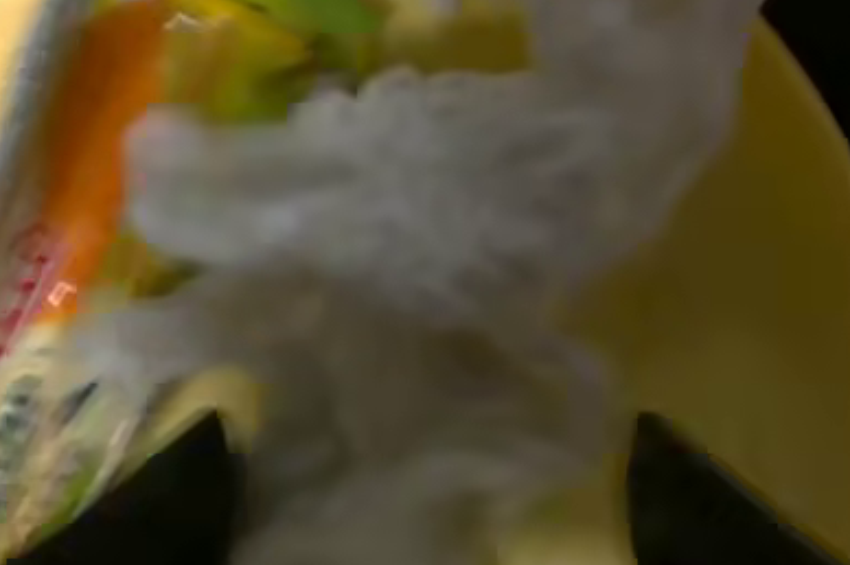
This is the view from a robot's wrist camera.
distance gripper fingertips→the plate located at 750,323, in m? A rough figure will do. 0.05 meters.
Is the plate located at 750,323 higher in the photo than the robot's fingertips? Yes.
